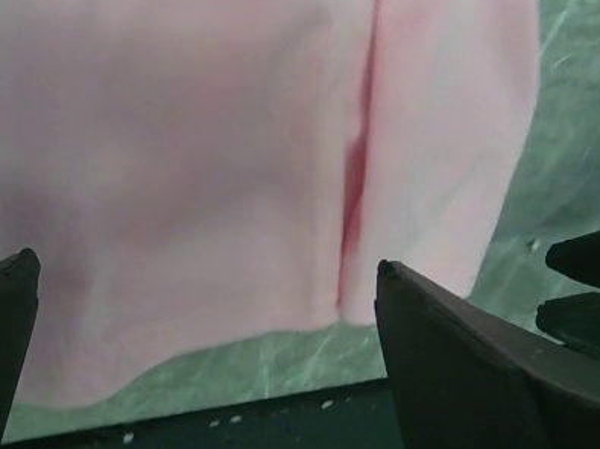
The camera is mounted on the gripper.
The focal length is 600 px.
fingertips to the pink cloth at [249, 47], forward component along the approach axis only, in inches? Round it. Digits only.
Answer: 4
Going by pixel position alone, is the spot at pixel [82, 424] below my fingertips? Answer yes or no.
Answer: yes
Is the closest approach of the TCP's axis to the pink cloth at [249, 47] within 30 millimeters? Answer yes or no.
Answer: yes
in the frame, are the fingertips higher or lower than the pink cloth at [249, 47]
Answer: lower
